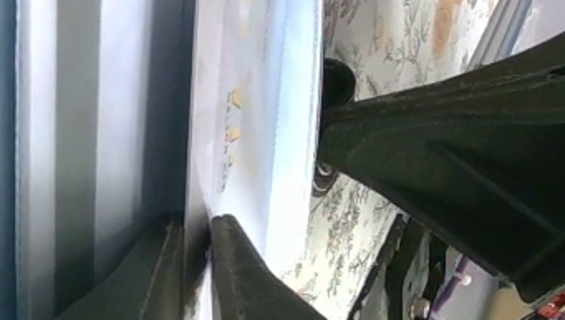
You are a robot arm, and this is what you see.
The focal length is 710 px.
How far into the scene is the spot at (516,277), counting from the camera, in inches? 9.3 inches, roughly.
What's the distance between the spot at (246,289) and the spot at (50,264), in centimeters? I get 3.2 centimeters.
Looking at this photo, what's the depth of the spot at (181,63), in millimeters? Close to 136 millimeters.
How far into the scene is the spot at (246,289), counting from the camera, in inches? It's roughly 3.9 inches from the lens.
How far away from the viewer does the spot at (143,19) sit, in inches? Somewhere near 4.7 inches.
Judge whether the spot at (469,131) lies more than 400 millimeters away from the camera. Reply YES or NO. NO
